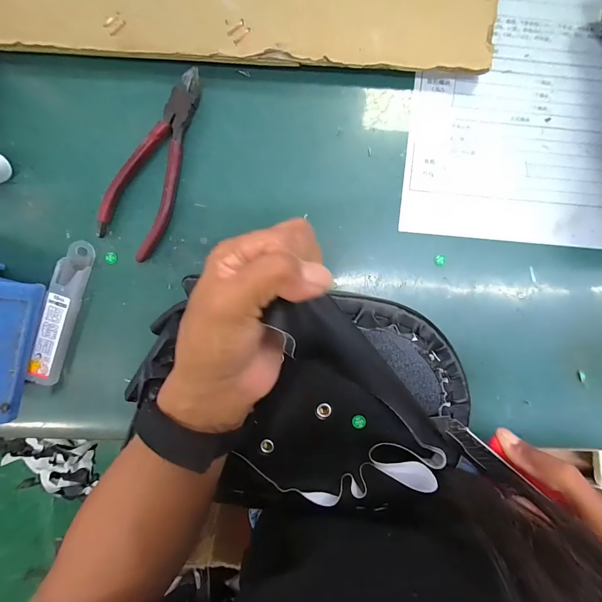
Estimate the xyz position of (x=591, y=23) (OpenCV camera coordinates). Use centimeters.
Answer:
(23.7, -22.7, 25.7)

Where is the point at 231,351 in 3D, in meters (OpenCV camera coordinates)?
(-0.033, 0.024, 0.149)

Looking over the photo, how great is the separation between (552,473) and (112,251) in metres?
0.355

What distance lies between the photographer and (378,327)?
226mm

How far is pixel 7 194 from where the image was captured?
26.9 cm

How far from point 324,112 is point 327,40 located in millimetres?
49

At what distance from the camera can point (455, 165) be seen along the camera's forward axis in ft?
0.884

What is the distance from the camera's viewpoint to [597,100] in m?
0.263

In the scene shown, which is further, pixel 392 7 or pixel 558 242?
pixel 558 242

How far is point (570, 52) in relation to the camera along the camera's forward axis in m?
0.261

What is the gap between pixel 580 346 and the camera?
28.2 cm

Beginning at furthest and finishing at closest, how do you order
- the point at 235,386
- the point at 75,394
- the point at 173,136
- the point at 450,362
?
the point at 75,394, the point at 173,136, the point at 450,362, the point at 235,386

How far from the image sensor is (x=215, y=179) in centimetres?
26.7

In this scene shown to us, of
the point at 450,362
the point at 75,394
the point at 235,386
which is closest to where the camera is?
the point at 235,386

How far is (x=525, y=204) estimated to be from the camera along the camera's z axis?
0.895ft

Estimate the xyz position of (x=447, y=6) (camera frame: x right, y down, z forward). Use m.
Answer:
(0.113, -0.228, 0.244)

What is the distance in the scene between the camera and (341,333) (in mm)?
172

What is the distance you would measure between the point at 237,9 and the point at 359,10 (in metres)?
0.094

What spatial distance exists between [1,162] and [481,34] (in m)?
0.392

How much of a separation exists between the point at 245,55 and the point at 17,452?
133.6cm

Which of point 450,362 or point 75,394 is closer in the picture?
point 450,362

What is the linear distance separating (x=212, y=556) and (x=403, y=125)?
66.3 cm

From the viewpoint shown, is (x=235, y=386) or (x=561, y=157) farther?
(x=561, y=157)
